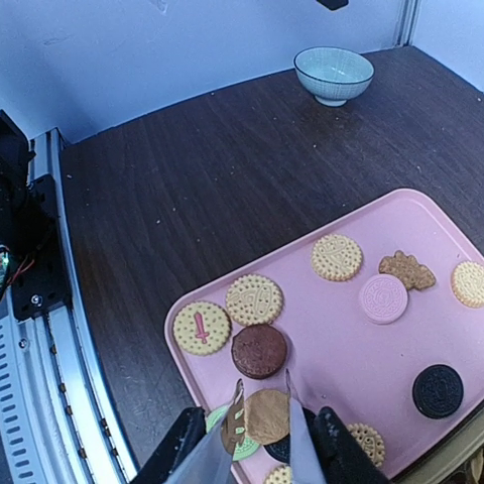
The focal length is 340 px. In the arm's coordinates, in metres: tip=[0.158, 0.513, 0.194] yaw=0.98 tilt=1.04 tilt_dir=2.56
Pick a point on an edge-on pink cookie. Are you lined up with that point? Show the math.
Edge-on pink cookie: at (383, 292)
Going straight down, the gripper lands at: (266, 441)
Offset right in the image ~ 0.108 m
Offset up in the image ~ 0.118 m
Image right, in the arm's axes = (cos(yaw), sin(yaw)) = (cos(0.98), sin(0.98)) = (0.557, 0.830)
Image up, in the arm's axes = (-sin(yaw), cos(yaw)) = (-0.830, 0.557)
Move = offset right * image right + offset up * image up = 0.108 * (0.557, 0.830) + 0.118 * (-0.830, 0.557) = (-0.038, 0.155) m
New position = tip + move = (0.158, 0.513) + (-0.038, 0.155) = (0.120, 0.668) m
Length of the move = sqrt((-0.038)**2 + 0.155**2) = 0.160 m
Lined up (within 0.02 m)? 0.160 >= 0.02, so no
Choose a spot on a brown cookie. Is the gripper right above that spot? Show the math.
Brown cookie: at (401, 266)
Going straight down, the gripper lands at: (266, 441)
Offset right in the image ~ 0.131 m
Offset up in the image ~ 0.143 m
Image right, in the arm's axes = (cos(yaw), sin(yaw)) = (cos(0.98), sin(0.98)) = (0.557, 0.830)
Image up, in the arm's axes = (-sin(yaw), cos(yaw)) = (-0.830, 0.557)
Move = offset right * image right + offset up * image up = 0.131 * (0.557, 0.830) + 0.143 * (-0.830, 0.557) = (-0.046, 0.188) m
New position = tip + move = (0.158, 0.513) + (-0.046, 0.188) = (0.112, 0.701) m
Length of the move = sqrt((-0.046)**2 + 0.188**2) = 0.194 m
Lined up (within 0.02 m)? 0.194 >= 0.02, so no
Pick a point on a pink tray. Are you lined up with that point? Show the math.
Pink tray: at (354, 365)
Going straight down, the gripper lands at: (266, 441)
Offset right in the image ~ 0.074 m
Offset up in the image ~ 0.058 m
Image right, in the arm's axes = (cos(yaw), sin(yaw)) = (cos(0.98), sin(0.98)) = (0.557, 0.830)
Image up, in the arm's axes = (-sin(yaw), cos(yaw)) = (-0.830, 0.557)
Move = offset right * image right + offset up * image up = 0.074 * (0.557, 0.830) + 0.058 * (-0.830, 0.557) = (-0.007, 0.094) m
New position = tip + move = (0.158, 0.513) + (-0.007, 0.094) = (0.151, 0.607) m
Length of the move = sqrt((-0.007)**2 + 0.094**2) = 0.094 m
Lined up (within 0.02 m)? 0.094 >= 0.02, so no
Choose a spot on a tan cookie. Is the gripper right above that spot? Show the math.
Tan cookie: at (253, 297)
Going straight down, the gripper lands at: (266, 441)
Offset right in the image ~ -0.007 m
Offset up in the image ~ 0.120 m
Image right, in the arm's axes = (cos(yaw), sin(yaw)) = (cos(0.98), sin(0.98)) = (0.557, 0.830)
Image up, in the arm's axes = (-sin(yaw), cos(yaw)) = (-0.830, 0.557)
Move = offset right * image right + offset up * image up = -0.007 * (0.557, 0.830) + 0.120 * (-0.830, 0.557) = (-0.103, 0.061) m
New position = tip + move = (0.158, 0.513) + (-0.103, 0.061) = (0.055, 0.574) m
Length of the move = sqrt((-0.103)**2 + 0.061**2) = 0.120 m
Lined up (within 0.02 m)? 0.120 >= 0.02, so no
